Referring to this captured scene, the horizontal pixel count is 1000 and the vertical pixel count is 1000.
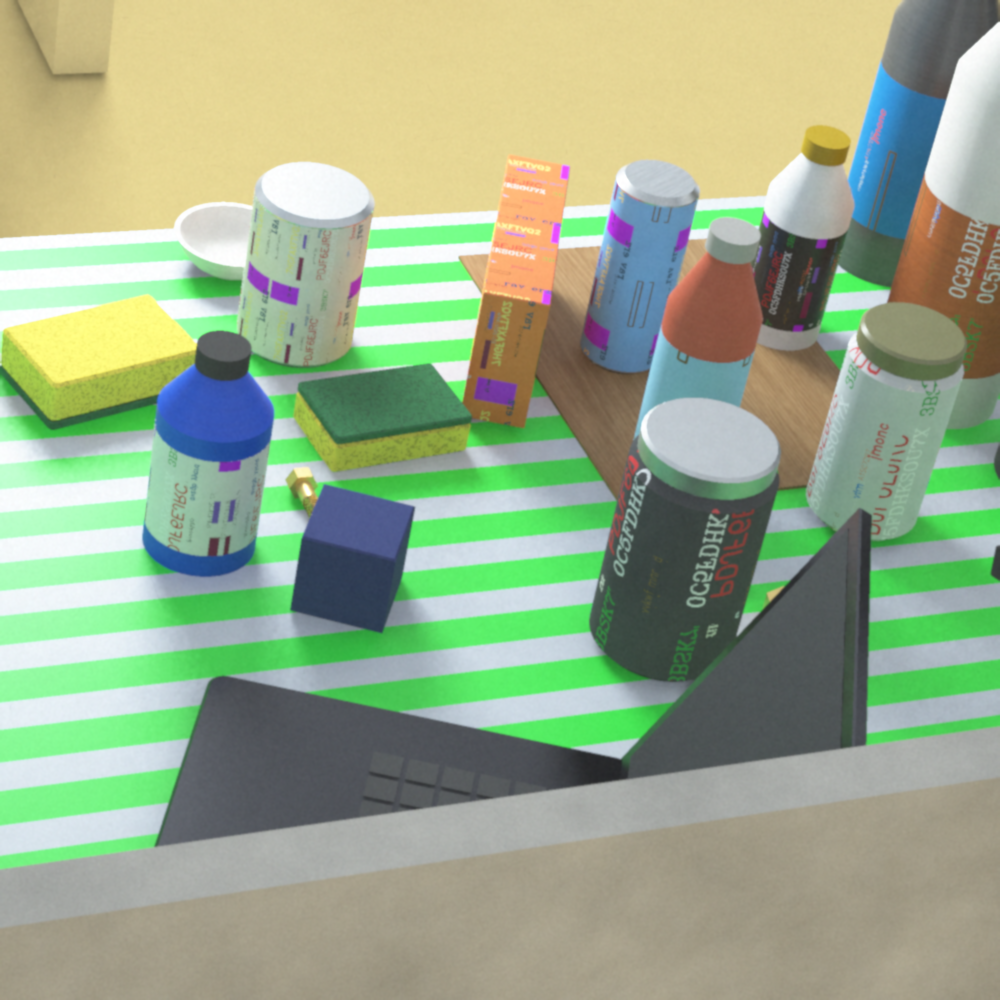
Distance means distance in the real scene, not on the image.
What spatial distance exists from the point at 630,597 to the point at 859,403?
0.211 metres

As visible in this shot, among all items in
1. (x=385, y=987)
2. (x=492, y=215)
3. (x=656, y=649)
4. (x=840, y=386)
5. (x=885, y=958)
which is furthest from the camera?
(x=492, y=215)

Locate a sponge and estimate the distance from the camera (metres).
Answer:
[381,417], 1.676 metres

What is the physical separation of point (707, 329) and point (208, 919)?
37.24 inches

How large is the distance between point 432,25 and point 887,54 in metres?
1.744

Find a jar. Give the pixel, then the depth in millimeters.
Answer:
[887,418], 1641 millimeters

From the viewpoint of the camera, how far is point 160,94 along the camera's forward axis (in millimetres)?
3303

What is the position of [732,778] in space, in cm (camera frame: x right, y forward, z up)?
(6.5, 78.3, -7.8)

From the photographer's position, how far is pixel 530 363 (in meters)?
1.706

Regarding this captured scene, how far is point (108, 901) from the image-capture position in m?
0.706

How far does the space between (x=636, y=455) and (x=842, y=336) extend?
419 mm

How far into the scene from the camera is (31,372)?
1.656 m

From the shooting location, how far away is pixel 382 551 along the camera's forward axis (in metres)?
1.529

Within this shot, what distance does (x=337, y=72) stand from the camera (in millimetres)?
3419

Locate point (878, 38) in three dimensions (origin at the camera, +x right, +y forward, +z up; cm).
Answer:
(50.8, 374.7, 62.0)

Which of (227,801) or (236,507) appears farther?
(236,507)

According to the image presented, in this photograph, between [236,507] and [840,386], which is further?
[840,386]

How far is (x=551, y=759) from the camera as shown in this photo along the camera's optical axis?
1.478 meters

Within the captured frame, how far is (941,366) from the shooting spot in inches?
63.96
